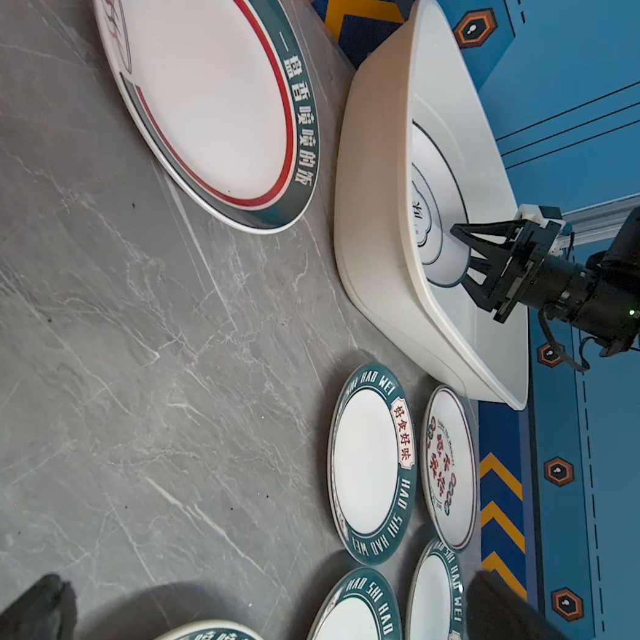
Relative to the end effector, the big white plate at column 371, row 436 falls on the right.
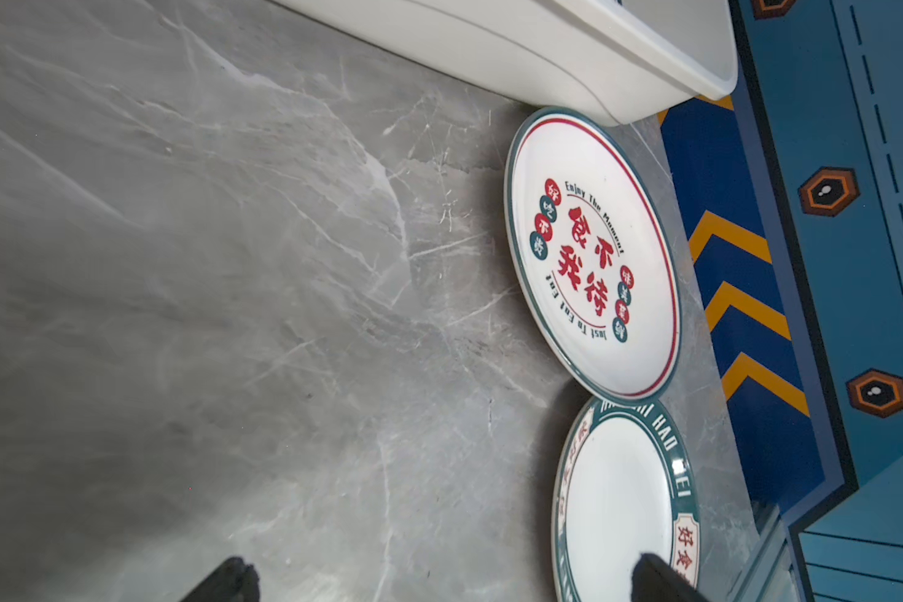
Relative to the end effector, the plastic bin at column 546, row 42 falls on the right.
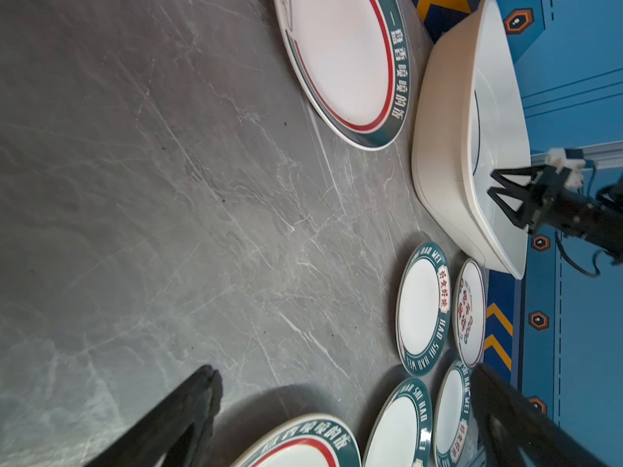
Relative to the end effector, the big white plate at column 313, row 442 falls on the left.
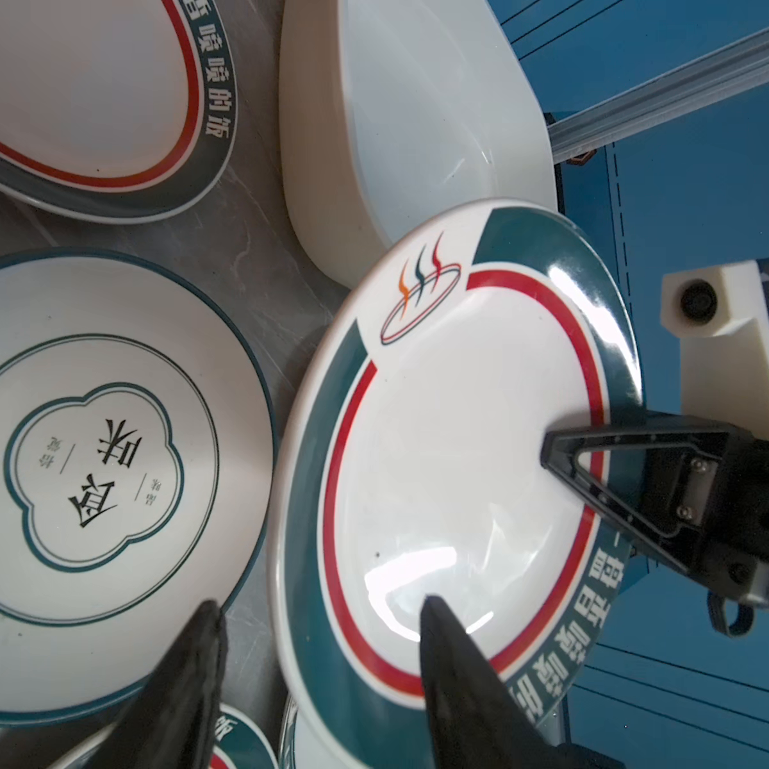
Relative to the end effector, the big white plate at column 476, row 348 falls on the right.
